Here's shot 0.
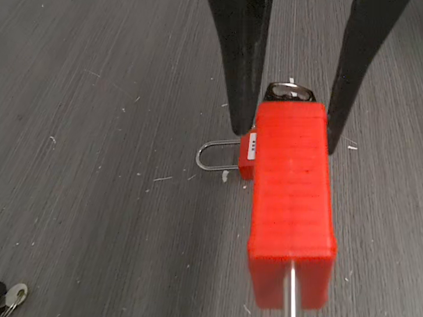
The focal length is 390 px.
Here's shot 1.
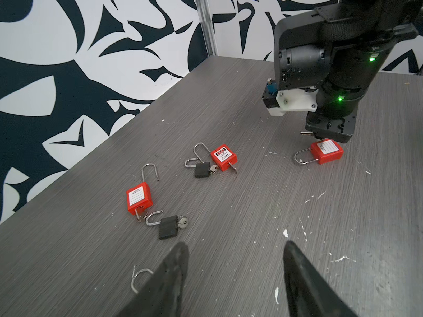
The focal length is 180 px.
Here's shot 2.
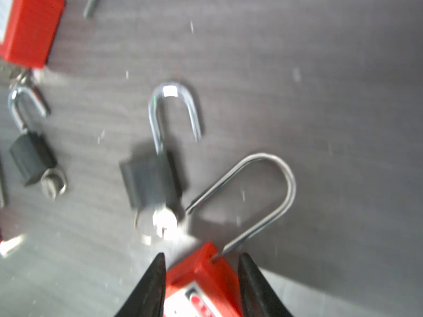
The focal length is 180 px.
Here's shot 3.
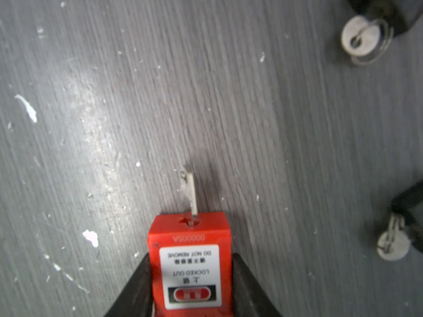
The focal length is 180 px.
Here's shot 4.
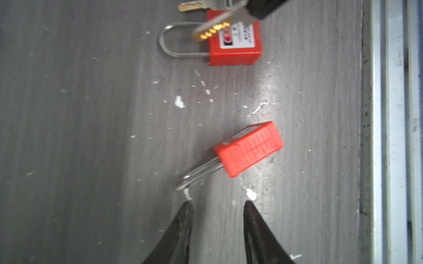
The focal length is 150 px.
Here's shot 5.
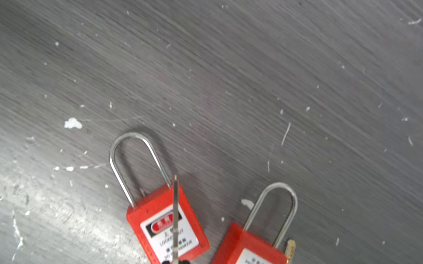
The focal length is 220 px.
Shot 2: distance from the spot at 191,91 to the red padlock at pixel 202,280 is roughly 0.089 meters
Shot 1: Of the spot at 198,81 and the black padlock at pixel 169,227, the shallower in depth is the black padlock at pixel 169,227.
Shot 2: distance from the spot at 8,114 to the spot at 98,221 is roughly 0.114 meters
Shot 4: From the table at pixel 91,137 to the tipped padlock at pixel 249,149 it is 0.133 meters.
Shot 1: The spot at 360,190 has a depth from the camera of 0.273 meters.
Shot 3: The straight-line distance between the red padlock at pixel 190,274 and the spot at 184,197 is 0.035 meters.
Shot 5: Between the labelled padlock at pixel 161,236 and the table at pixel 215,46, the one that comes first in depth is the labelled padlock.
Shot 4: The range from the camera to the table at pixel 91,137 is 0.127 meters.
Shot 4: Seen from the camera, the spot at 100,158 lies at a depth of 0.127 meters.
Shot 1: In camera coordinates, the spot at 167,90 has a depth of 0.649 meters.
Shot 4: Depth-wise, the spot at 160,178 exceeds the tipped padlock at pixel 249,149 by 0.025 meters.
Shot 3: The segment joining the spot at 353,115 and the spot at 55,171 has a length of 0.164 meters.
